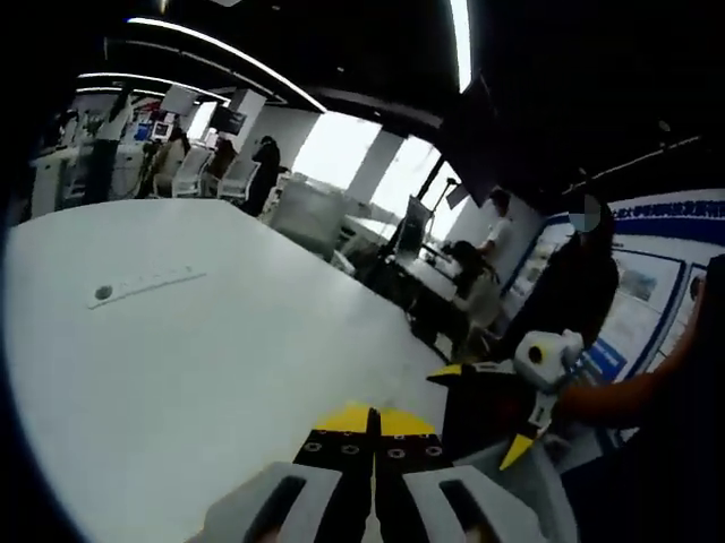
**what is distance of the spot at pixel 223,178 to the camera**
About 2.01 metres.

**what is distance of the spot at pixel 296,328 to the camera**
About 0.43 metres.

**what is distance of the spot at pixel 209,261 to the camera**
About 0.45 metres.

**what is distance of the spot at pixel 303,154 to the camera**
About 4.27 metres.

**what is distance of the spot at pixel 535,210 to the camera**
About 3.29 metres.

